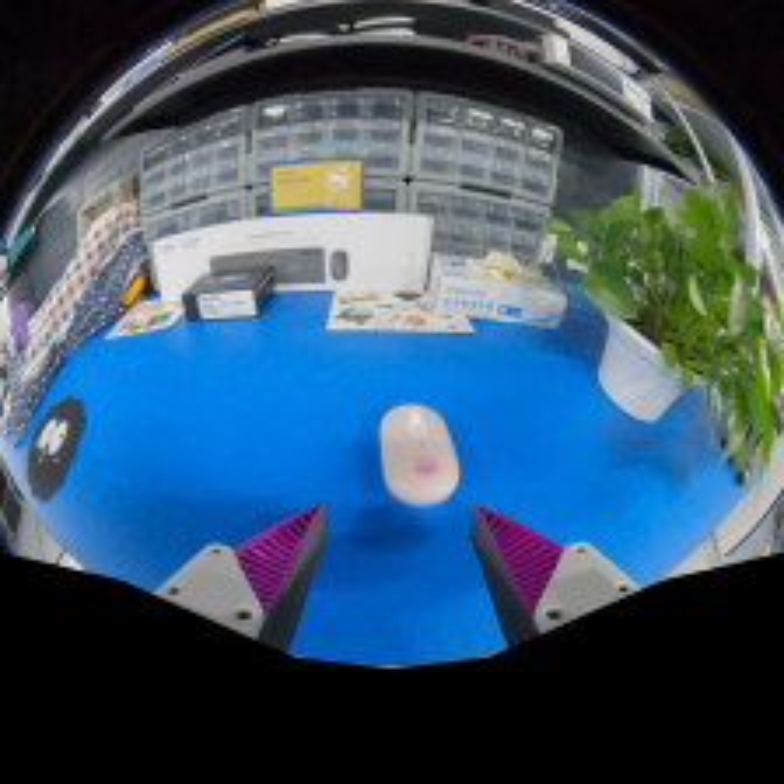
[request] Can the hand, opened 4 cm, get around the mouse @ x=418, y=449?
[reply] no
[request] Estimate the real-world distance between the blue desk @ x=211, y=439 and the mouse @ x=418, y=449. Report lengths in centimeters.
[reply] 19.8 cm
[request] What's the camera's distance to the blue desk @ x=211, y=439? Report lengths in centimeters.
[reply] 25.8 cm
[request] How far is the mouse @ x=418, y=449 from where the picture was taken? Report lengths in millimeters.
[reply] 232 mm
